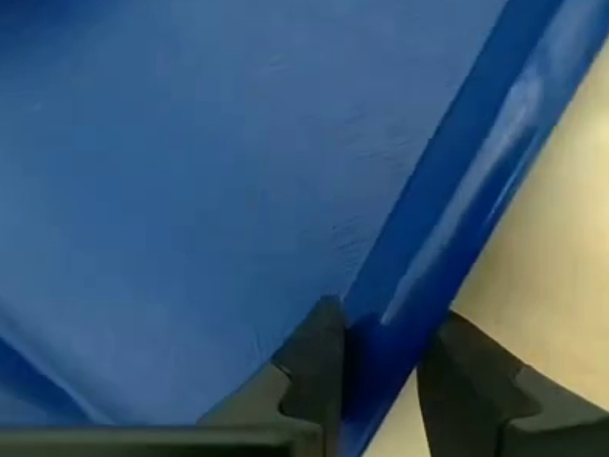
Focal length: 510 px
estimated depth of point (603, 440) = 39 mm
dist point (603, 440) to point (271, 383) = 41 mm
point (271, 383) z distance from camera = 68 mm
camera-to-point (487, 442) distance = 60 mm
estimated depth of point (496, 372) = 70 mm
farther target (point (39, 442), point (299, 378)) = point (299, 378)
d(point (39, 442), point (496, 372)) = 58 mm
